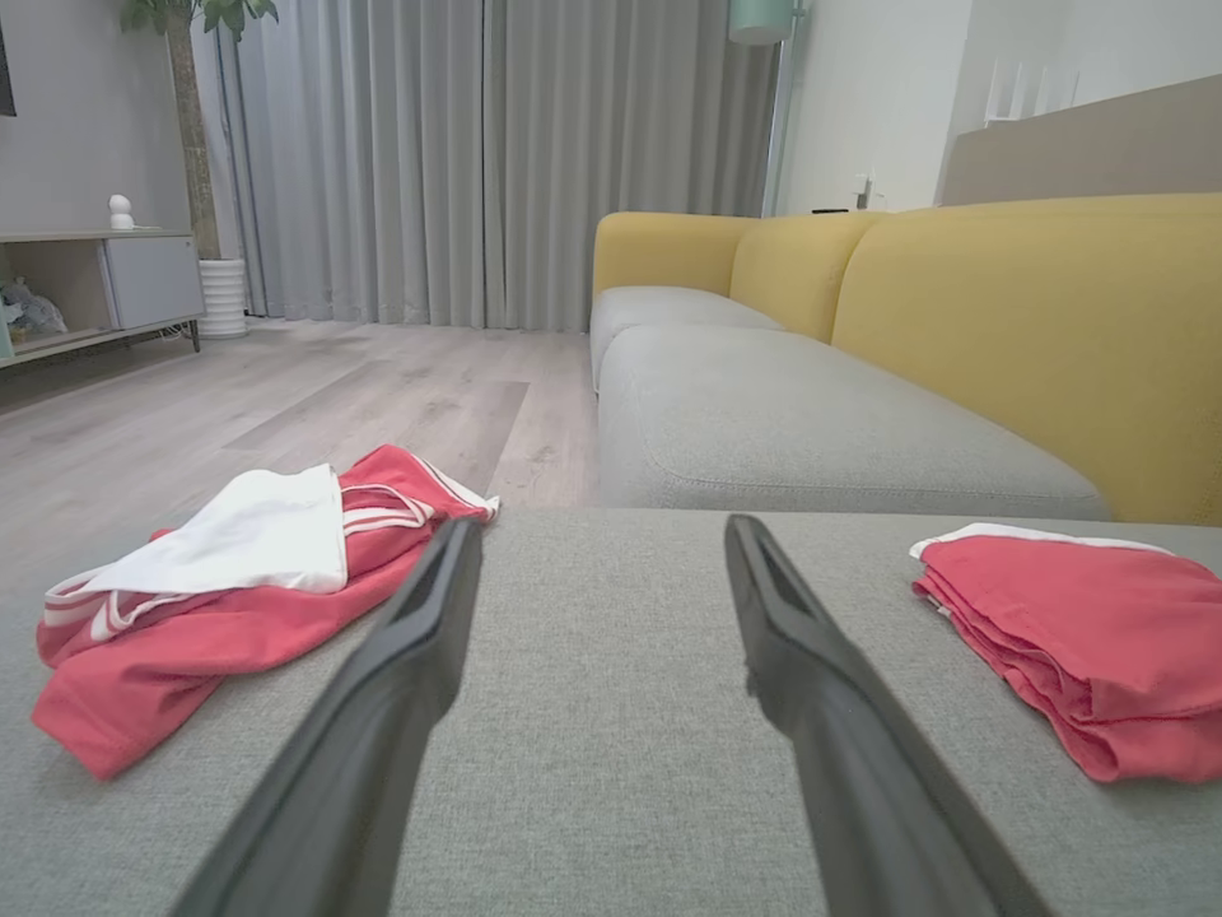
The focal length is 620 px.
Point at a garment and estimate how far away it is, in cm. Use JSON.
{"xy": [200, 609], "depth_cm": 29.8}
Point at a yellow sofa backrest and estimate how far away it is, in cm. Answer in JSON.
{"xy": [1174, 329], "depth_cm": 68.0}
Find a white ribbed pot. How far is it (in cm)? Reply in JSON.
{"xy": [223, 322], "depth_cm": 287.9}
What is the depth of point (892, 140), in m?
1.975
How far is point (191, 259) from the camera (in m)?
2.500
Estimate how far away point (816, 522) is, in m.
0.473
